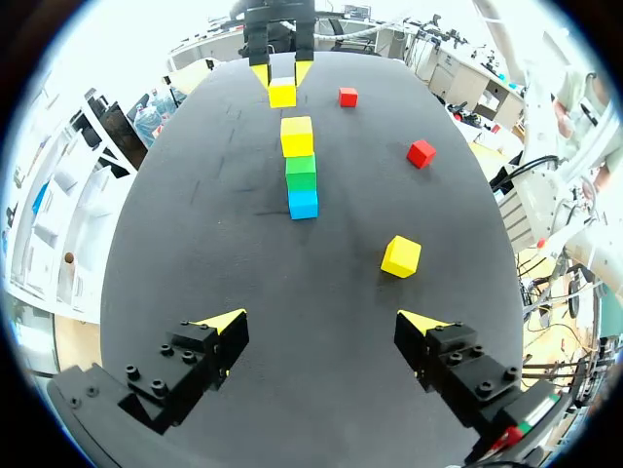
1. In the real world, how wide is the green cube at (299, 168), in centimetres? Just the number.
2.8
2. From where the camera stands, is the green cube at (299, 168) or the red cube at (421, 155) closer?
green cube
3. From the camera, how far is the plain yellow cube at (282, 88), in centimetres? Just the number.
18.4
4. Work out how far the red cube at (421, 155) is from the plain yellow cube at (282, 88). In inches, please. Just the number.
8.2
